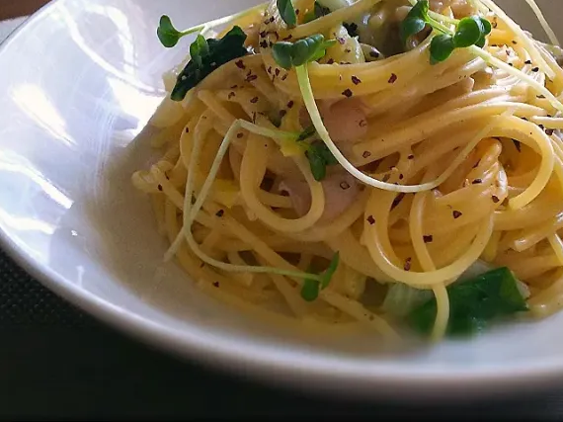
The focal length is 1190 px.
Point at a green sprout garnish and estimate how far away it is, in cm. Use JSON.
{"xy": [444, 37], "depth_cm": 32.0}
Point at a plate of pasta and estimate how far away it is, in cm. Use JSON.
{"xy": [403, 160], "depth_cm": 32.3}
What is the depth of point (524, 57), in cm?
36.4
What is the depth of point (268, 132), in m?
0.32
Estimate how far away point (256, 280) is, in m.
0.32
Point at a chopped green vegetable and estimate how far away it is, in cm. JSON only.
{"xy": [473, 303], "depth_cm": 30.8}
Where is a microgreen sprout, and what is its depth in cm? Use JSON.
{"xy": [300, 50], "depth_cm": 31.0}
